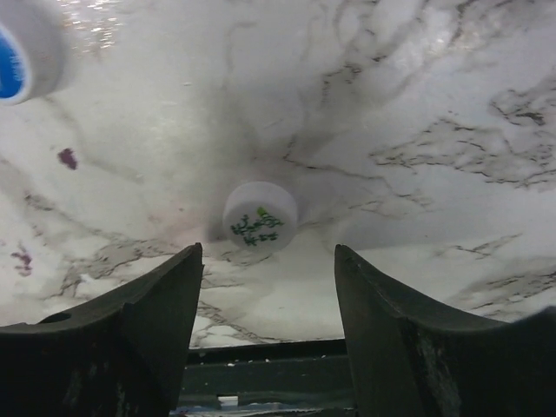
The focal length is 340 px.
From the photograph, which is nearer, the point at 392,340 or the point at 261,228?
the point at 392,340

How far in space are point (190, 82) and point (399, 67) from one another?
0.225 feet

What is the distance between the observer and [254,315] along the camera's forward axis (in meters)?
0.192

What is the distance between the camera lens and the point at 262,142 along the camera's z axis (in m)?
0.127

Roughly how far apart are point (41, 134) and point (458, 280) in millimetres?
192

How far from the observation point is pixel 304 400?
247 mm

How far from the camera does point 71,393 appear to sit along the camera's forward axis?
0.061m

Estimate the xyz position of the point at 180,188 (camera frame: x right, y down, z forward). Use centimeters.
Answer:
(-4.2, -1.0, 14.3)

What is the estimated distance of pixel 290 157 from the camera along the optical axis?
0.130m

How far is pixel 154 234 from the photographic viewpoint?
0.160 meters

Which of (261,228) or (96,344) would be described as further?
(261,228)

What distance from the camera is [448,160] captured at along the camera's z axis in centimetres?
12.4

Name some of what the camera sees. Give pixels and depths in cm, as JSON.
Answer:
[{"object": "whitish cap", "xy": [260, 215], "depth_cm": 13.3}]

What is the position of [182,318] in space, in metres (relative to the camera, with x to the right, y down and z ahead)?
(-0.035, 0.038, 0.120)

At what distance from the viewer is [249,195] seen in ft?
0.436

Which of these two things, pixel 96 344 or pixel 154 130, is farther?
pixel 154 130

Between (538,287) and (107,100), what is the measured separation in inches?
7.99

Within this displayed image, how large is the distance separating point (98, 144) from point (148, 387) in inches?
3.64
